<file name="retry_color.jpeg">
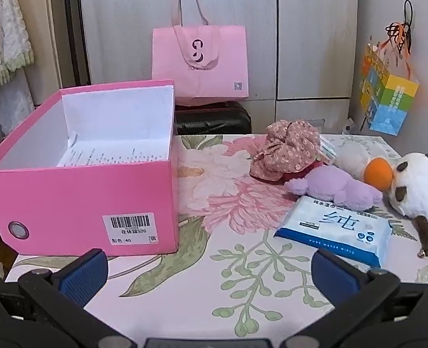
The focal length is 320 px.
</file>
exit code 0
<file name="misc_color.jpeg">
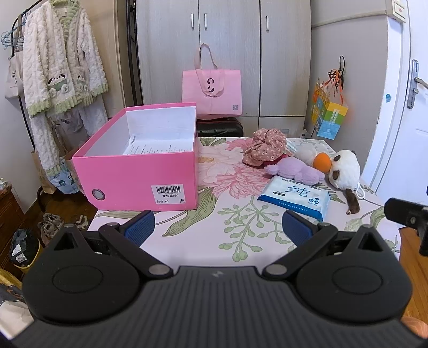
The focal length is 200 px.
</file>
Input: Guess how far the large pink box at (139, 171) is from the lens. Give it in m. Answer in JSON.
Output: {"value_m": 0.278}
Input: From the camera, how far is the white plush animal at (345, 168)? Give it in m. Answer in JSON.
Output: {"value_m": 0.338}
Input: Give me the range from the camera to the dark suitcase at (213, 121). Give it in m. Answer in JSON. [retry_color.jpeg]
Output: {"value_m": 1.007}
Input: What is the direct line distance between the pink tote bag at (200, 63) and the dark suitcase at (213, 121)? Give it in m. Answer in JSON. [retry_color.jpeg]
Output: {"value_m": 0.200}
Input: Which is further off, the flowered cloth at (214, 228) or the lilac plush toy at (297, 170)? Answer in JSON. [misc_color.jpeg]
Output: {"value": "lilac plush toy"}
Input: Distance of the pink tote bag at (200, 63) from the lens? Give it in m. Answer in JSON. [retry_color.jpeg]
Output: {"value_m": 1.003}
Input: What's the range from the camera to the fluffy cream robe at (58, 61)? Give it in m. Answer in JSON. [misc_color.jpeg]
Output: {"value_m": 0.650}
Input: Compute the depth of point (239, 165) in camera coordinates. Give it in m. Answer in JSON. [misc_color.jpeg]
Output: {"value_m": 0.452}
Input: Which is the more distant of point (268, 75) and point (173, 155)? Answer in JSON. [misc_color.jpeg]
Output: {"value": "point (268, 75)"}
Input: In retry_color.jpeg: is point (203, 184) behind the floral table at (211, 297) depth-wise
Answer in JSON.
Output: {"value": true}
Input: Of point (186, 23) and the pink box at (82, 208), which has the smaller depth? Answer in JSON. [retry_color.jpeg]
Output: {"value": "pink box at (82, 208)"}
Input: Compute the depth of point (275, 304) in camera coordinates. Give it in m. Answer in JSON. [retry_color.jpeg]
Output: {"value_m": 0.268}
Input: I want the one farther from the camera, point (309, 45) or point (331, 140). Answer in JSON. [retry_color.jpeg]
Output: {"value": "point (309, 45)"}
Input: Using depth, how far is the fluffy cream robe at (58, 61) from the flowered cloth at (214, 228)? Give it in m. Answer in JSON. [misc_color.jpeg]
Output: {"value_m": 1.039}
